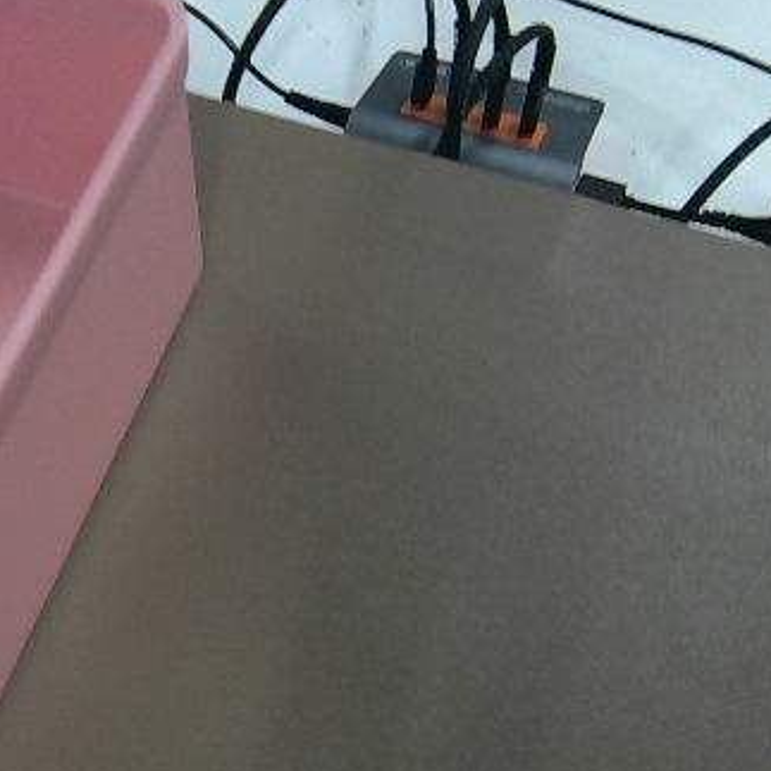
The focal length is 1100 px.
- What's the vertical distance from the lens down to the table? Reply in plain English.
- It's 11.6 in up.
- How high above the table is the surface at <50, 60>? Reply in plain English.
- It's 2.8 in up.
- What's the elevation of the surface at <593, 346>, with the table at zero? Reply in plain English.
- It's 0.0 in up.
